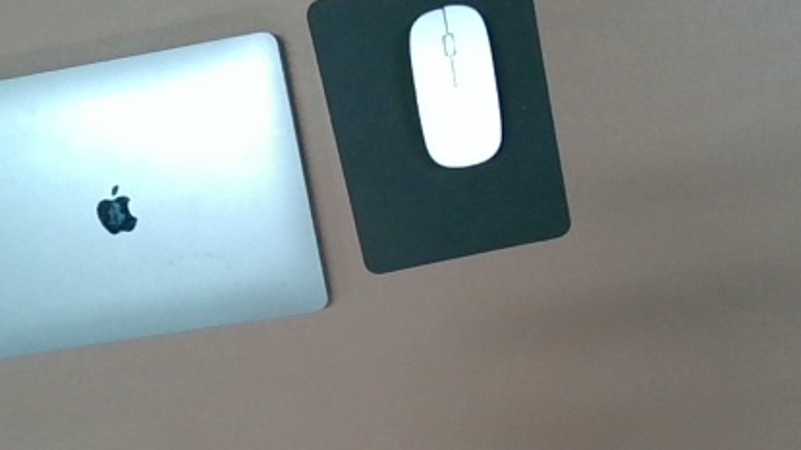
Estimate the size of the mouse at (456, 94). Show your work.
Real span ≈ 11.4 cm
Edge pixels: (444, 7), (467, 167)
Span in pixels = √((467 - 444)² + (167 - 7)²) = 162 px
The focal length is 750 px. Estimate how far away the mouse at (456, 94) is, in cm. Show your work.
Distance from the camera = focal length · real span / span in pixels = 750 · 11.4 / 162 = 52.8 cm
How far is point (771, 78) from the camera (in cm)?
55.1
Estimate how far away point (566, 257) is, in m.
0.590
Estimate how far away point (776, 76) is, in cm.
55.1
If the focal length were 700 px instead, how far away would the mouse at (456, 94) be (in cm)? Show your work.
Distance from the camera = focal length · real span / span in pixels = 700 · 11.4 / 162 = 49.3 cm
